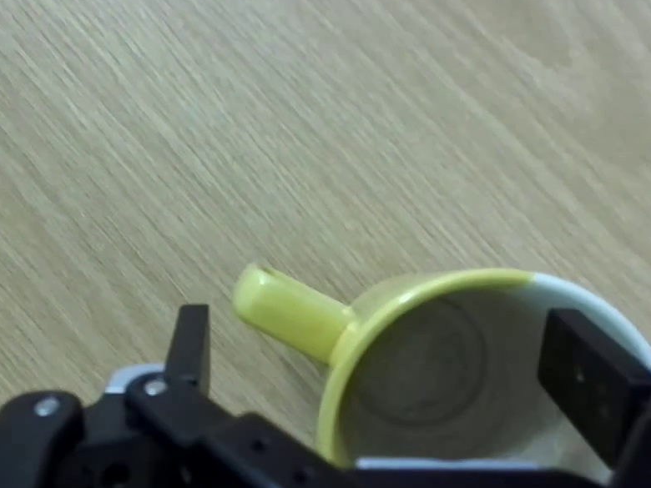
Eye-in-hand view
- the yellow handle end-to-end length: 3 cm.
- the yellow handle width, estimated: 2 cm.
